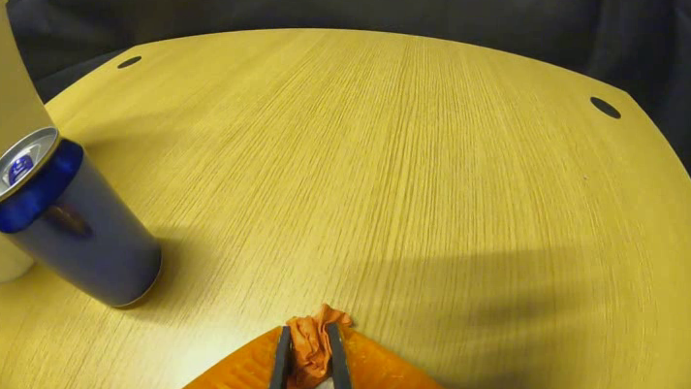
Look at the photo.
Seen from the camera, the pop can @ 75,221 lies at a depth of 97 millimetres.
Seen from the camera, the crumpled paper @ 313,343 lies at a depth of 120 millimetres.
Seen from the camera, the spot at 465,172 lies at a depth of 218 millimetres.
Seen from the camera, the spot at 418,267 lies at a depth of 165 millimetres.
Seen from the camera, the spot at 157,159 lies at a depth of 233 millimetres.
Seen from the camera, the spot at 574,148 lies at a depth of 248 millimetres.
